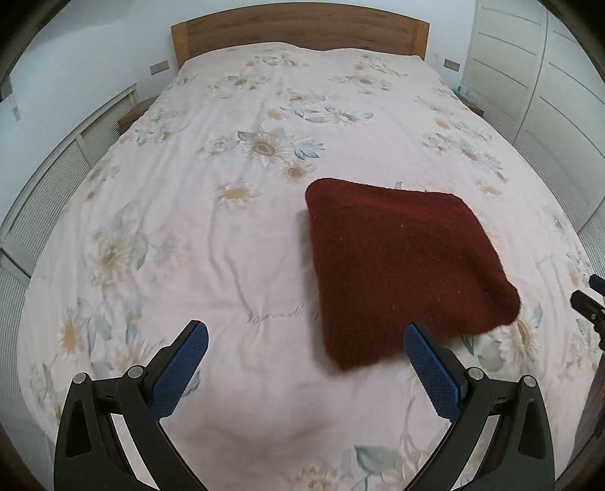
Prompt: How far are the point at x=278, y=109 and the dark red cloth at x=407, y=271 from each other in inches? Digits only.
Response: 24.7

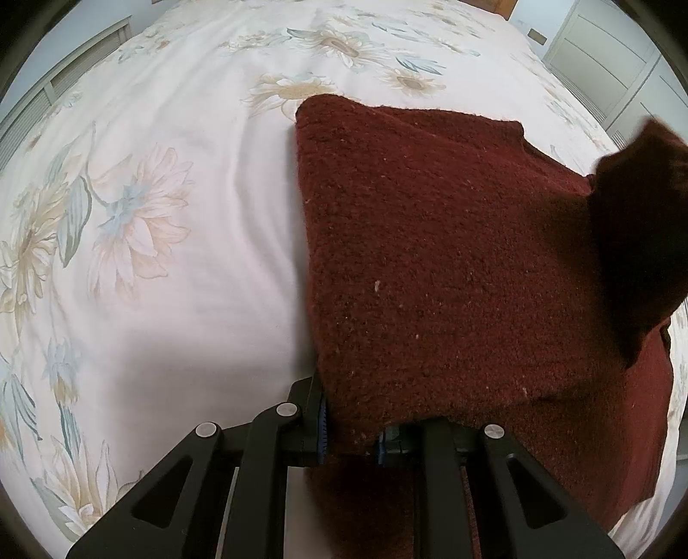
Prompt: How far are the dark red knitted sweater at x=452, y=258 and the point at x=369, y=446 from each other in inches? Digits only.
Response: 3.7

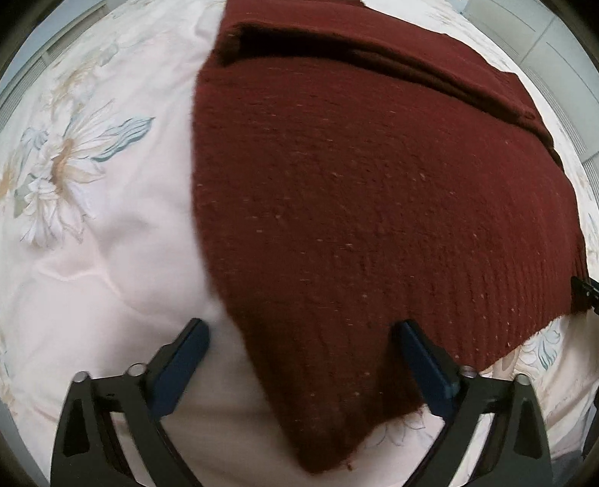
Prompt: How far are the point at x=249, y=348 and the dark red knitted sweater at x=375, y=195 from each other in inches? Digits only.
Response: 3.7

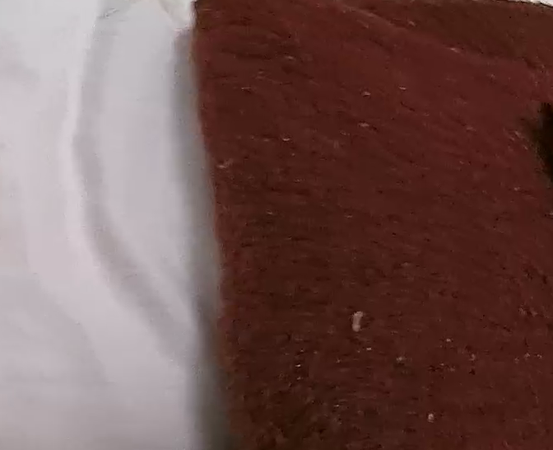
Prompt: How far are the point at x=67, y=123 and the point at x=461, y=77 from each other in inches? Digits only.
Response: 4.8

